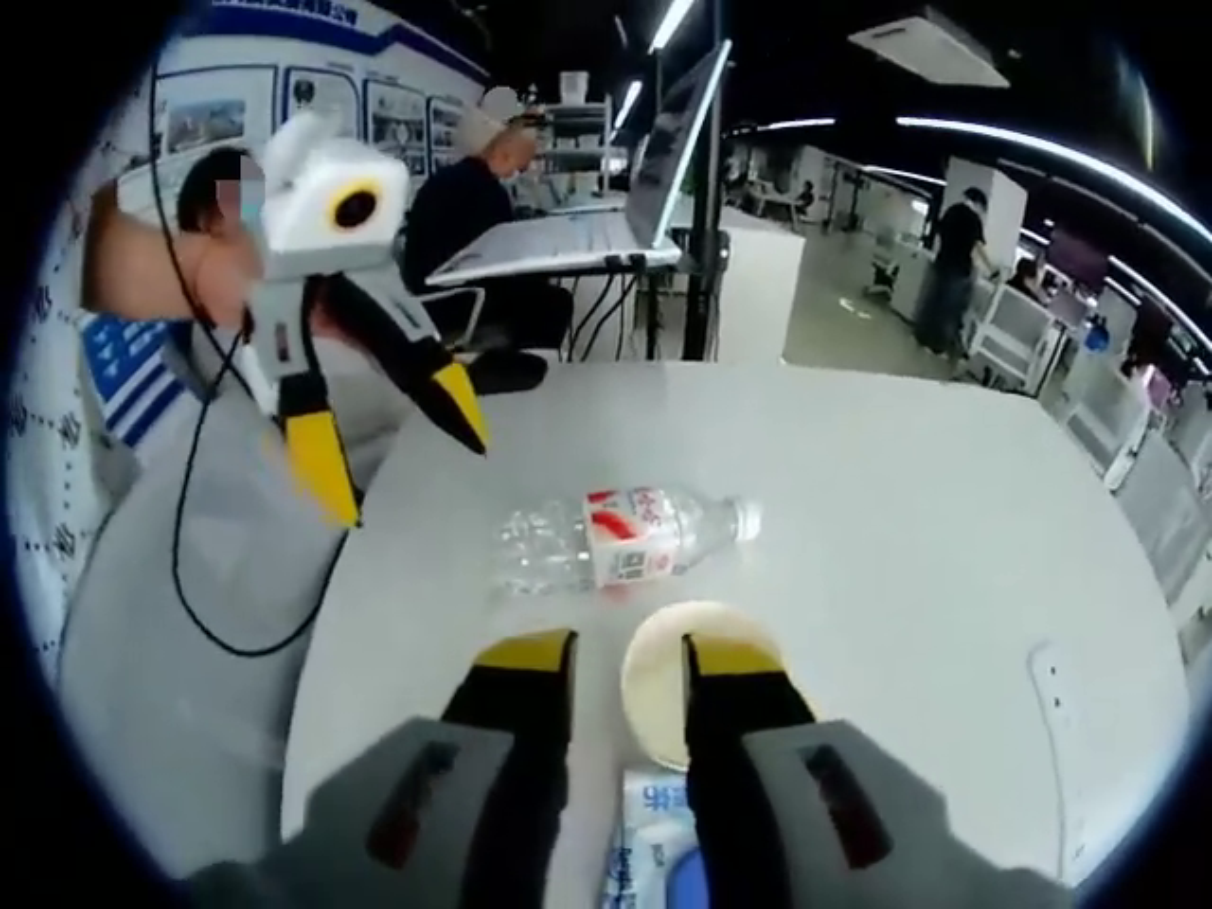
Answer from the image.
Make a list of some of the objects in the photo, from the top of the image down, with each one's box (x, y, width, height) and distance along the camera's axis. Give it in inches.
1. laptop: [428, 42, 303, 244], 16.2 in
2. clear plastic bottle: [494, 487, 267, 108], 8.8 in
3. white round cup: [621, 600, 159, 171], 5.6 in

